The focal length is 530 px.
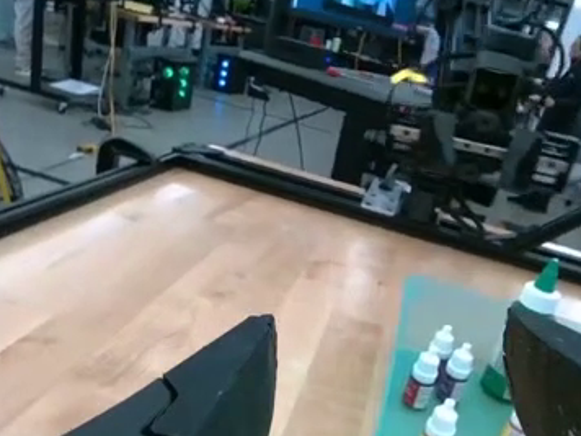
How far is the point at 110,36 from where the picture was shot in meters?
4.046

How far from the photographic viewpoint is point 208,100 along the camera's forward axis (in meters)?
5.392

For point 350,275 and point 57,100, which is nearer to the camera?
point 350,275

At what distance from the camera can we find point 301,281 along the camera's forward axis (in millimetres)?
540

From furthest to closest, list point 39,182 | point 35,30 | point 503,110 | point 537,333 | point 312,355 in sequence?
1. point 35,30
2. point 39,182
3. point 503,110
4. point 312,355
5. point 537,333

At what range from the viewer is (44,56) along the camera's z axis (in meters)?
4.633

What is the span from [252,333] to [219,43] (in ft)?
18.082

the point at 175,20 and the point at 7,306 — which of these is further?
the point at 175,20

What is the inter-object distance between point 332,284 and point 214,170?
335mm

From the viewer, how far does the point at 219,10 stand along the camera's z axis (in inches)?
188.11

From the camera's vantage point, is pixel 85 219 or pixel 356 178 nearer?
pixel 85 219

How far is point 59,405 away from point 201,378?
0.290 metres

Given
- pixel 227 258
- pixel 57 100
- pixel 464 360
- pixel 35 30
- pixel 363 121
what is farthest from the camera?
pixel 57 100

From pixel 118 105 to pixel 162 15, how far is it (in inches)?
33.98

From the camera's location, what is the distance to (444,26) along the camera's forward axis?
29.87 inches

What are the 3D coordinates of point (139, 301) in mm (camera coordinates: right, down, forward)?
(-124, 69, 448)

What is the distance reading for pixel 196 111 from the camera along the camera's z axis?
4.945 meters

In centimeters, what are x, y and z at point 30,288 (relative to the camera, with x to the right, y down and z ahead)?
(-20.3, 5.6, 43.1)

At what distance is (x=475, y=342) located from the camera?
44.4 centimetres

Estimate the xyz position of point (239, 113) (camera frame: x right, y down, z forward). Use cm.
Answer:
(-48.1, -99.9, 516.7)

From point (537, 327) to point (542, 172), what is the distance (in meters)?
0.459

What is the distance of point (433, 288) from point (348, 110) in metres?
0.779

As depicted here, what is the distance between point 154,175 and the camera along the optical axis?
751 millimetres
